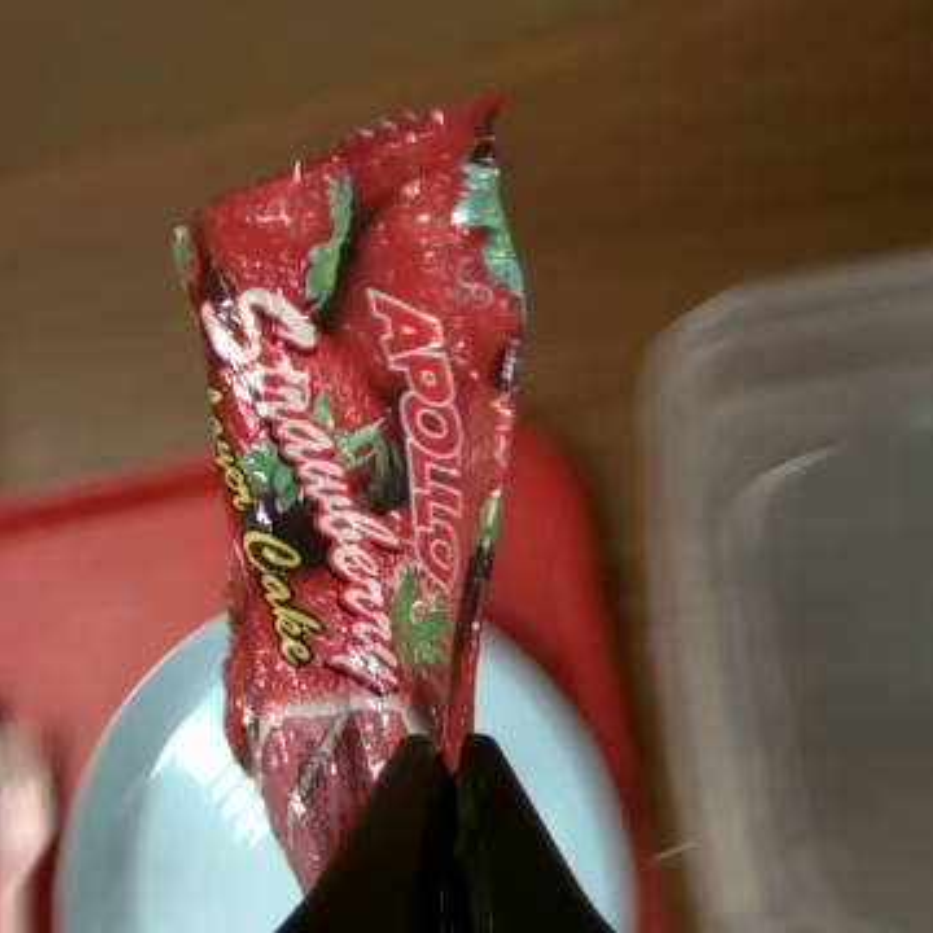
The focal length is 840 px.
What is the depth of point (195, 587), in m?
0.31
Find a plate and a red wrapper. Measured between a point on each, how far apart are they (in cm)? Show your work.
Plate: at (174, 864), depth ~ 28.7 cm
Red wrapper: at (345, 263), depth ~ 9.3 cm
Difference in the image plane ~ 18.0 cm
Depth difference = 28.7 - 9.3 = 19.4 cm
Straight-line distance = sqrt(difference in the image plane**2 + depth difference**2) = sqrt(18.0**2 + 19.4**2) = 26.5 cm
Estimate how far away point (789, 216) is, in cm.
29.2
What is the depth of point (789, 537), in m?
0.27
